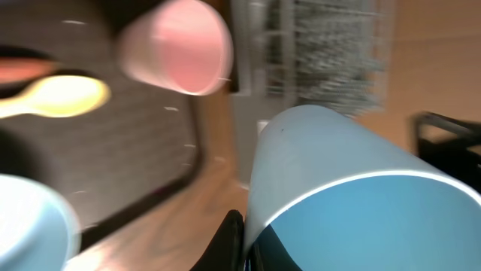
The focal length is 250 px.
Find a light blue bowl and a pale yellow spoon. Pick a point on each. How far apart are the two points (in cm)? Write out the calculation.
Light blue bowl: pixel (40, 226), depth: about 19.9 cm
Pale yellow spoon: pixel (61, 96), depth: about 19.8 cm
Difference in the image plane: about 10.8 cm
Depth difference = 19.9 - 19.8 = 0.1 cm
Distance = sqrt(difference in the image plane^2 + depth difference^2) = sqrt(10.8^2 + 0.1^2) = 10.8 cm
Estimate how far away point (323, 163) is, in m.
0.07
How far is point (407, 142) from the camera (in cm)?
79.3
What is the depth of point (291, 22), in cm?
27.5
